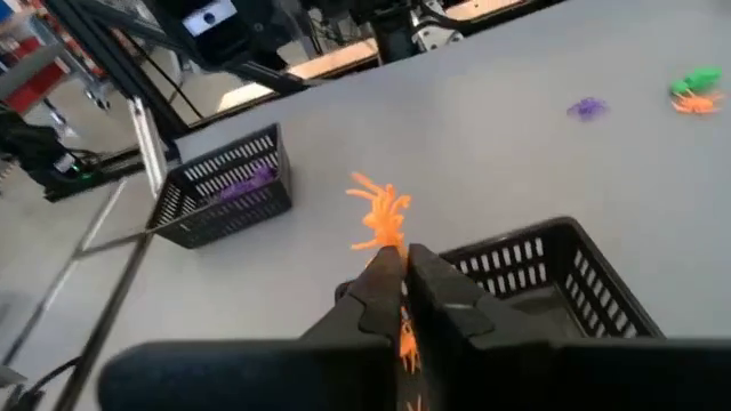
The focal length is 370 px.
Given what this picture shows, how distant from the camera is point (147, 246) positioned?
0.443 m

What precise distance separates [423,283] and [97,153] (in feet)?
2.545

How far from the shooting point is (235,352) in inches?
1.37

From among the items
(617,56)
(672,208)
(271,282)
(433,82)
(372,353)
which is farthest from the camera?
(433,82)

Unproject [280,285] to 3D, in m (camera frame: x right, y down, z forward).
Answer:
(-0.076, 0.074, 0.332)

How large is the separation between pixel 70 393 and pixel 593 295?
423 mm

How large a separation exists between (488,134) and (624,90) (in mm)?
131

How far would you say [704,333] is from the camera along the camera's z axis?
0.667 feet

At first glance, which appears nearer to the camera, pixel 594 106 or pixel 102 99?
pixel 594 106

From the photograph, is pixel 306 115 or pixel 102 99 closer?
pixel 306 115

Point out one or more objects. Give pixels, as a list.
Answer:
- orange spider-like trinket (379, 217)

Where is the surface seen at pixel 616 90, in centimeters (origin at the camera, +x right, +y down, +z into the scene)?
(24.1, -10.8, 35.5)

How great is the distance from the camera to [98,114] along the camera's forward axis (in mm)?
3428

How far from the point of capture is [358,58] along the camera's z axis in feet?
1.879

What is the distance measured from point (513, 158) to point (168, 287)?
1.195ft

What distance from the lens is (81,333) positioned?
37.5 cm

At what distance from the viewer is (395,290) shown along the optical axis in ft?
0.249

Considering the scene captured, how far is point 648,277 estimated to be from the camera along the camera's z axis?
23.3 centimetres
